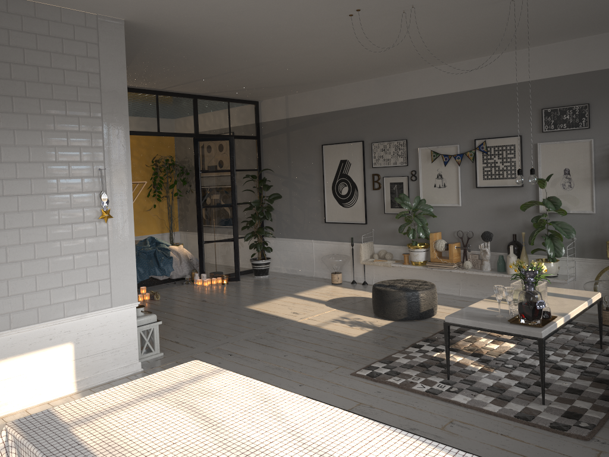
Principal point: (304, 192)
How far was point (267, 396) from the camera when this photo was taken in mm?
1966

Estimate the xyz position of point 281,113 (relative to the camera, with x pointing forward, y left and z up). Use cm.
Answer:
(893, 40, 134)

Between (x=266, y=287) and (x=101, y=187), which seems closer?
(x=101, y=187)

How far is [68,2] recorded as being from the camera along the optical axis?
13.1 ft

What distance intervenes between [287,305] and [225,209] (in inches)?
90.7

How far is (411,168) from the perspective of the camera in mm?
7243

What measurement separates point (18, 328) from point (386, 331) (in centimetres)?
333

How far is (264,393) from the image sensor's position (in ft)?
6.55

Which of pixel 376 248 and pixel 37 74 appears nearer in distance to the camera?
pixel 37 74

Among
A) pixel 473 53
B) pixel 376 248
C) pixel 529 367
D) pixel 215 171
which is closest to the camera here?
pixel 529 367

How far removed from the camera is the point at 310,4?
4.26 metres

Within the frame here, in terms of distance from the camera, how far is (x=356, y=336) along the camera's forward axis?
5251 millimetres

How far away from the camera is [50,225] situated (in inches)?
157

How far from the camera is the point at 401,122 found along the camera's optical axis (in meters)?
7.31

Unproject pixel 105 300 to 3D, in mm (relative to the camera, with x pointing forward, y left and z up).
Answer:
(4295, 1624, -883)

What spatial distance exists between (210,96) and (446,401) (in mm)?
6265

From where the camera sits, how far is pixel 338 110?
26.5 ft

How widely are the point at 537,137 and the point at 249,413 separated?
17.5ft

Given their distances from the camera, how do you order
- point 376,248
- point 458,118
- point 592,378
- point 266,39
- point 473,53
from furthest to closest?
point 376,248
point 458,118
point 473,53
point 266,39
point 592,378

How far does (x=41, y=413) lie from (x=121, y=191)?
2705 mm

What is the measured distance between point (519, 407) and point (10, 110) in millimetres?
4089

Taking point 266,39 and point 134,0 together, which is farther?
point 266,39

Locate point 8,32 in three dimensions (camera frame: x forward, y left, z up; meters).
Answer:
(3.80, 2.14, 1.15)
